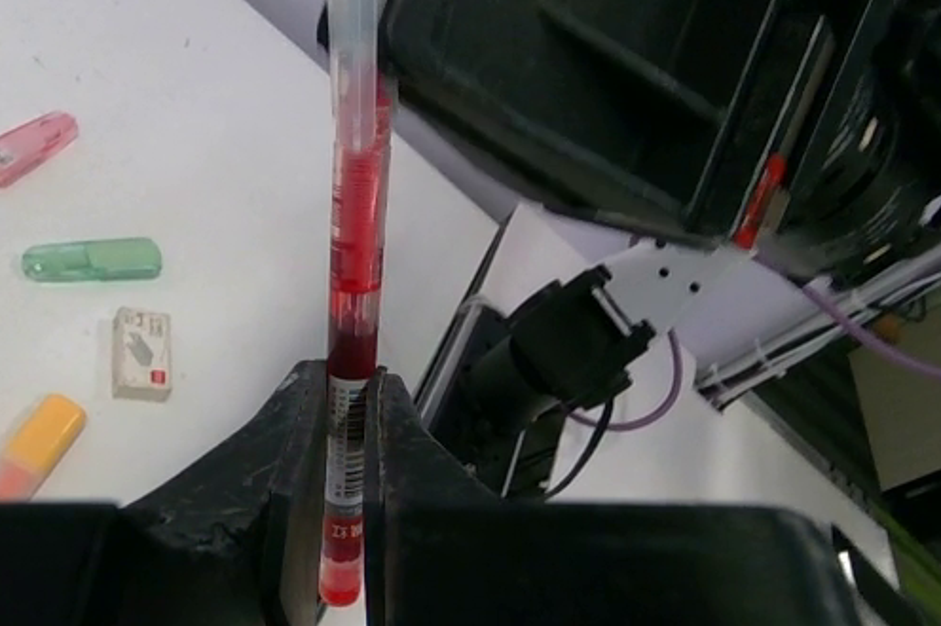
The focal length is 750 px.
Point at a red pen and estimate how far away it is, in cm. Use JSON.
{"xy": [355, 220], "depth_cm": 12.4}
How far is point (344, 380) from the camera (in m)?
0.135
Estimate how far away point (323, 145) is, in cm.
67.8
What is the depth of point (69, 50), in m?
0.563
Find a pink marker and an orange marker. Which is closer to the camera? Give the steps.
Pink marker: pixel (23, 147), depth ≈ 47.2 cm
Orange marker: pixel (27, 448), depth ≈ 36.7 cm
Depths: 36.7 < 47.2
Closer: orange marker
